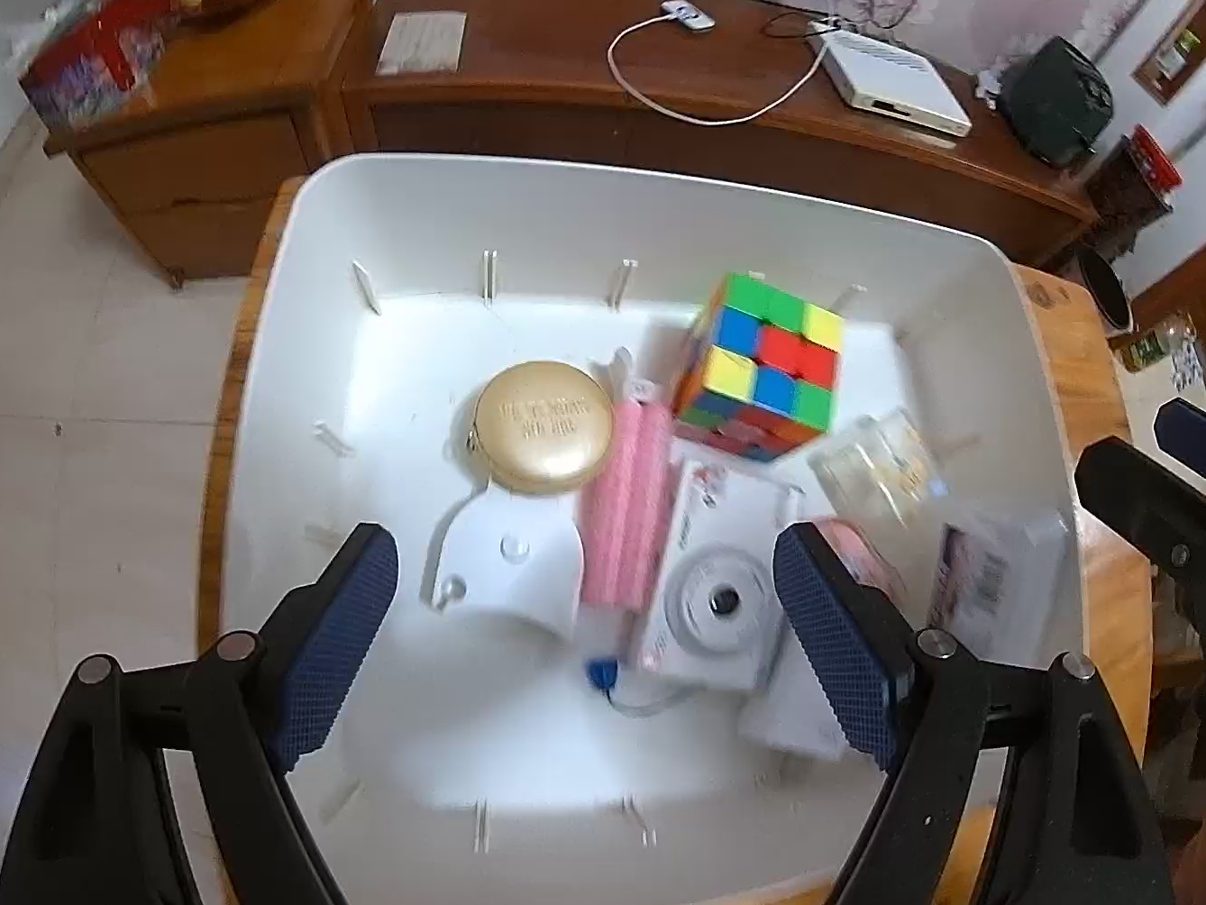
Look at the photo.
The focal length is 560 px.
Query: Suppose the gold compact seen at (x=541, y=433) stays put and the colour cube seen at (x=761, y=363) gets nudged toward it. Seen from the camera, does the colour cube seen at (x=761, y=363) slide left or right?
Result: left
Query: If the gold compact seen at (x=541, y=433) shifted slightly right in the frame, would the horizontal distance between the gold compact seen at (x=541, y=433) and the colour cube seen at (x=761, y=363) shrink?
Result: yes
